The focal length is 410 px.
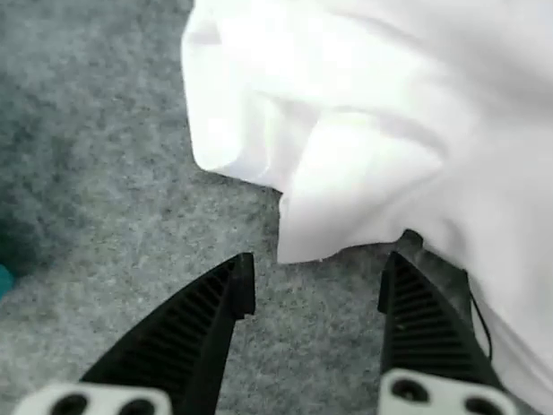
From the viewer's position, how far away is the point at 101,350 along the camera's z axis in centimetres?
15.8

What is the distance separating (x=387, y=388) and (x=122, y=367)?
0.170 feet

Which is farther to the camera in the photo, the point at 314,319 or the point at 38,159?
the point at 314,319

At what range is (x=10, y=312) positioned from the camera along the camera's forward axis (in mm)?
149

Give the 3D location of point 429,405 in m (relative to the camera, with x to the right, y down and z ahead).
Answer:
(0.026, 0.034, 0.071)

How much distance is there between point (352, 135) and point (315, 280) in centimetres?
5.7

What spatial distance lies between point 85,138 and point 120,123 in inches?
0.48

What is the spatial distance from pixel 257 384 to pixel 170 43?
0.132 meters

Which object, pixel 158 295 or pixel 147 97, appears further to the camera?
pixel 158 295

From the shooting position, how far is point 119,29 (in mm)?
114

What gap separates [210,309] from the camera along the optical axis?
0.105 metres

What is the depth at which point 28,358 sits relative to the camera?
0.516ft

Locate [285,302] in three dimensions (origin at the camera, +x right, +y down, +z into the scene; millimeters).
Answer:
(3, 35, 153)

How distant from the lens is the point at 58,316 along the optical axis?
5.92 inches

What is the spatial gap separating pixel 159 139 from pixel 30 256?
63 millimetres

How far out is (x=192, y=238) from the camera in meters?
0.141

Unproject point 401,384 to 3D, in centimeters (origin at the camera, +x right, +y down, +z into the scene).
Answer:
(2.3, 3.2, 7.6)

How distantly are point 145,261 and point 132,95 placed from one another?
5.7 centimetres

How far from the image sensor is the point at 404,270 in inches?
4.64

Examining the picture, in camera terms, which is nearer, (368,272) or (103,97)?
(103,97)

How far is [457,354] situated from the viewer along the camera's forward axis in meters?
0.086
